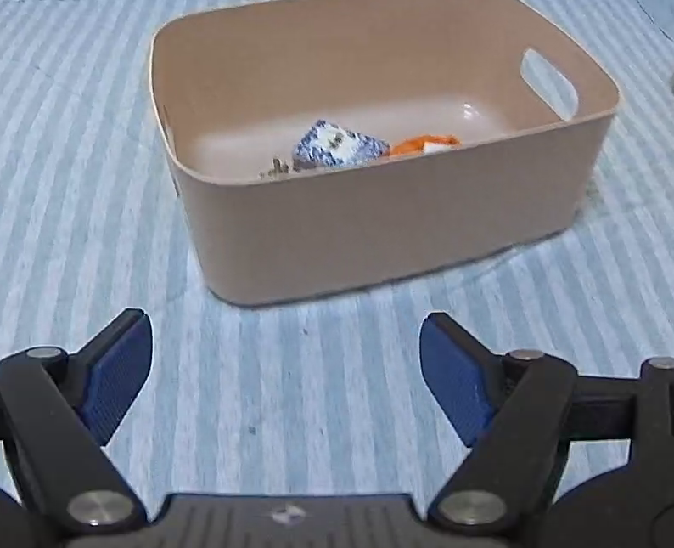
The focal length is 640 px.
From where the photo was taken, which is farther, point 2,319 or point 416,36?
point 416,36

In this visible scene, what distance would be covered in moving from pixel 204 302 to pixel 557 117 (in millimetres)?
291

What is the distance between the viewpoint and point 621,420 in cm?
9.2

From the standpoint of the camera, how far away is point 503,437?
0.260 feet

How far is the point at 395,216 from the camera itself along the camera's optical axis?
35.2cm

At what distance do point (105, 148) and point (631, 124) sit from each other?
46.1 centimetres

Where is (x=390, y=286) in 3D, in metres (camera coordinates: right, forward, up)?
(0.035, 0.409, -0.009)

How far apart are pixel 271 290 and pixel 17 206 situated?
0.210 m

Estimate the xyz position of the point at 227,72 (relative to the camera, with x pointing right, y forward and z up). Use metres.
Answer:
(-0.083, 0.463, 0.153)

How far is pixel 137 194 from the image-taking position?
0.445m

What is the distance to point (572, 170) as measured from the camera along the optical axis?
1.258 feet

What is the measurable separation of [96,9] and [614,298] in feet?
1.926

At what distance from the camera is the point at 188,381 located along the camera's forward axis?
35.7 cm

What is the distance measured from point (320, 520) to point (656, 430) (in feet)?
0.154

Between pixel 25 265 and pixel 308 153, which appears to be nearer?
pixel 25 265

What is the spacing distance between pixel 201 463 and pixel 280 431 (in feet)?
0.153

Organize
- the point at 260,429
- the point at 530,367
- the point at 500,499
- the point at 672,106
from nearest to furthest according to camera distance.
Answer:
the point at 500,499 < the point at 530,367 < the point at 260,429 < the point at 672,106

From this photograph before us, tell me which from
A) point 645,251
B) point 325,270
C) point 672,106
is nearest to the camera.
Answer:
point 325,270

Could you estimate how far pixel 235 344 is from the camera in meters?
0.376

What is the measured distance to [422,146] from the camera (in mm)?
470

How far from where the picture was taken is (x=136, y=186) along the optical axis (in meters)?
0.450

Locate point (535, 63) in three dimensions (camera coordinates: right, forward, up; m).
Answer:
(0.175, 0.510, 0.177)
